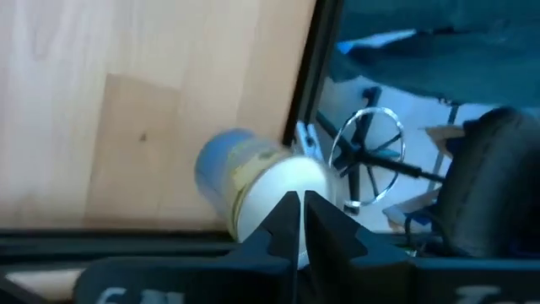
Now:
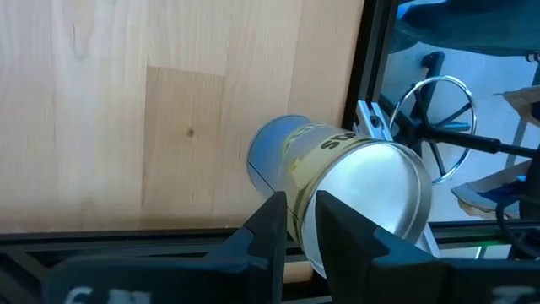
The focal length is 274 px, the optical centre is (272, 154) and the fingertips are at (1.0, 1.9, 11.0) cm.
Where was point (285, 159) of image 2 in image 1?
[229, 165]
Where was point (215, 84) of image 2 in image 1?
[171, 96]
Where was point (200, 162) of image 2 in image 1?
[150, 166]
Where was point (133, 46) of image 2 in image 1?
[95, 53]
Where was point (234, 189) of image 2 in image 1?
[180, 193]
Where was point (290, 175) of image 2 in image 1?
[232, 179]
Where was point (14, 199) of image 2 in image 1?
out of view
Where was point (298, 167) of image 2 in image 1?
[238, 173]
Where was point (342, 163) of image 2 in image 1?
[273, 171]
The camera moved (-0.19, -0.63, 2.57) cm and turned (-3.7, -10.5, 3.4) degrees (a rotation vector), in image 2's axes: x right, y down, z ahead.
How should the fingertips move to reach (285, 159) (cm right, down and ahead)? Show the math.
Match in image 1: (229, 165)
Lens distortion: small
Without the rotation = (229, 165) rotated by (3.7, 10.5, -3.4) degrees = (280, 148)
Shift in y = 148 - 159 = -11 px
Pixels from centre = 148 - 154 = -6 px
Depth = (focal length · move down - pixels from centre · move ahead) / shift = (274 · (-0.63) - (-6) · 2.57) / (-11) = (-172.62 - (-15.42)) / (-11) = -157.2 / (-11) = 14.3 cm
Right of the camera = (x - centre x) · depth / focal length = (285 - 272) · 14.3 / 274 = 0.7 cm
Down from the camera = (y - centre y) · depth / focal length = (159 - 154) · 14.3 / 274 = 0.3 cm
From the fingertips = (right, down, depth) - fingertips = (0.7, 0.3, 14.3) - (1.0, 1.9, 11.0) = (-0.3, -1.6, 3.3) cm
Between the fingers? no
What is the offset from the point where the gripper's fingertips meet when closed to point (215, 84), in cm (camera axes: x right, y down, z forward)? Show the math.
Match in image 1: (171, 96)
Lens distortion: small
Without the rotation = (171, 96) rotated by (3.7, 10.5, -3.4) degrees = (220, 85)
Shift in x = 220 - 215 = 5 px, too small to triangulate
Estimated depth ≈ 17.9 cm
Right of the camera = (x - centre x) · depth / focal length = (215 - 272) · 17.9 / 274 = -3.7 cm
Down from the camera = (y - centre y) · depth / focal length = (84 - 154) · 17.9 / 274 = -4.6 cm
From the fingertips = (right, down, depth) - fingertips = (-3.7, -4.6, 17.9) - (1.0, 1.9, 11.0) = (-4.7, -6.5, 6.9) cm
Between the fingers? no
